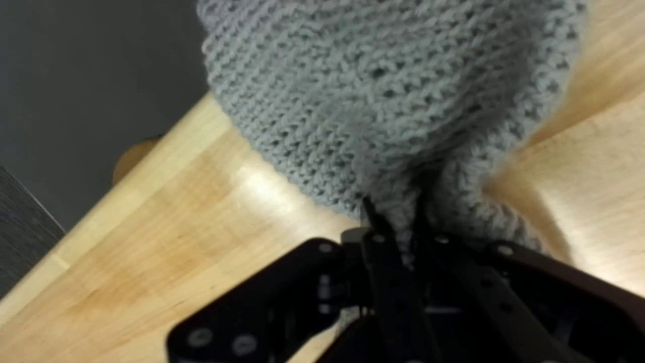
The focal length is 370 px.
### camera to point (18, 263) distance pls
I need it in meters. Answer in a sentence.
In camera coordinates, point (18, 263) has a depth of 2.518 meters.

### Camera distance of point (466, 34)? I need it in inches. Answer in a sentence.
Point (466, 34) lies at roughly 5.0 inches from the camera.

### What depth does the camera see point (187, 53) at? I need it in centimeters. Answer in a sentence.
The distance from the camera to point (187, 53) is 130.4 centimeters.

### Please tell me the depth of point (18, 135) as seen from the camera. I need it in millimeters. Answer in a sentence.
Along the camera's viewing axis, point (18, 135) is 1823 millimeters out.

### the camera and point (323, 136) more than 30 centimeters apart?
no

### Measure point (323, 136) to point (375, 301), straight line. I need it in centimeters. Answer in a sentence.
Point (323, 136) and point (375, 301) are 8.4 centimeters apart.

